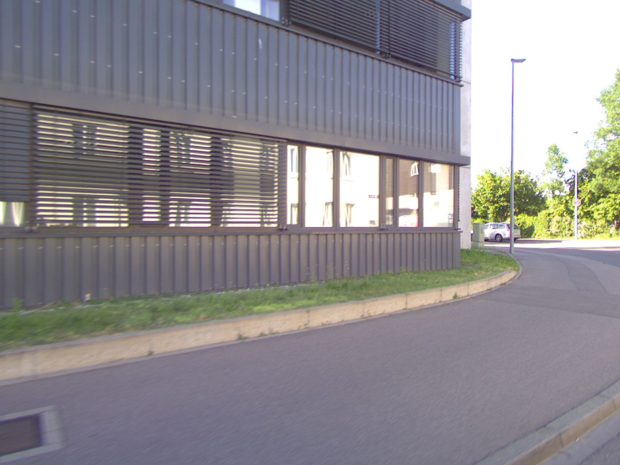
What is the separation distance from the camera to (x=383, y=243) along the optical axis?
363 inches

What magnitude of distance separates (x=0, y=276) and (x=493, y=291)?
8.22 metres

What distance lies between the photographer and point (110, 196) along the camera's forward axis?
6.25 m

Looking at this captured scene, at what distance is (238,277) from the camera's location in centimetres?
732

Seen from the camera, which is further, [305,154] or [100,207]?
[305,154]

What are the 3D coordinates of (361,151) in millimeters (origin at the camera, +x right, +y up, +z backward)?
(1054, 1604, -8868)

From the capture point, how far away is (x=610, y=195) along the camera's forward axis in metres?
34.2

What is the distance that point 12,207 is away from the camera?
5641mm

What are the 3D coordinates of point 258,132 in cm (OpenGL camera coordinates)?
(-85, 162, -729)

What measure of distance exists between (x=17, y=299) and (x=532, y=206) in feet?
136

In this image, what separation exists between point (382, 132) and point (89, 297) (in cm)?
621

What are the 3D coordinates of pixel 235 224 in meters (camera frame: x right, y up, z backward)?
(-1.24, 0.12, -7.34)

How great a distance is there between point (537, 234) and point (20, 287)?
39888 millimetres

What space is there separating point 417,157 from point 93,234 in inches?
263

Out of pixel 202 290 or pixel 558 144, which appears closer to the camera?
pixel 202 290

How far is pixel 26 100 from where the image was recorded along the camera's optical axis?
17.9 ft

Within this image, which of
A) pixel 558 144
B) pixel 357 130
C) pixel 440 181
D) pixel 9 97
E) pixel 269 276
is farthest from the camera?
pixel 558 144

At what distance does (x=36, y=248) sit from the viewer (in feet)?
18.9

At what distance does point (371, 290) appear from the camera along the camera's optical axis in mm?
6983

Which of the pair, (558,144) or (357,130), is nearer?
(357,130)

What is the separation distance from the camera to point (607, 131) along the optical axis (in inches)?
1335

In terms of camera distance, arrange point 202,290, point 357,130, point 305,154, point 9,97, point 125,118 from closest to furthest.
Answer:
1. point 9,97
2. point 125,118
3. point 202,290
4. point 305,154
5. point 357,130

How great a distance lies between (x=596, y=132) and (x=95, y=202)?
3997 centimetres
